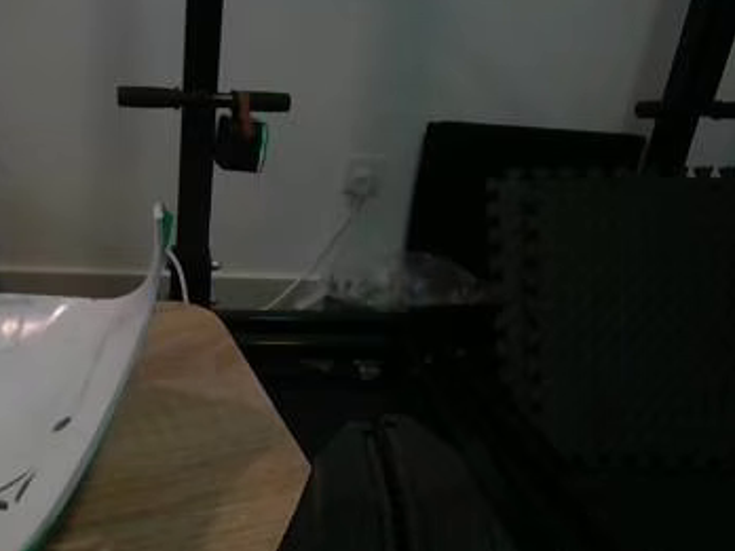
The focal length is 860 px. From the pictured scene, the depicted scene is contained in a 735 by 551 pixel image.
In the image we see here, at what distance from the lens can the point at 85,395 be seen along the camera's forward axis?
0.28m

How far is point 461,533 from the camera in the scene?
8.2 cm

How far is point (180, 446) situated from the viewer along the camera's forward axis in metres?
0.31

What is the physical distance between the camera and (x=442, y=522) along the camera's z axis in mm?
82

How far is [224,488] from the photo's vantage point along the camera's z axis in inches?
11.73

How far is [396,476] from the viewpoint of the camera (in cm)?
8.9

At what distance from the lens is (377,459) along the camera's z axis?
0.304ft

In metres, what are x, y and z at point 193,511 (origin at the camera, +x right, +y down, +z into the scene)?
(-0.058, 0.079, 0.283)

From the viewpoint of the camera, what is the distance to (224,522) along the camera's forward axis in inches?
11.11

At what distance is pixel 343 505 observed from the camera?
8.3cm
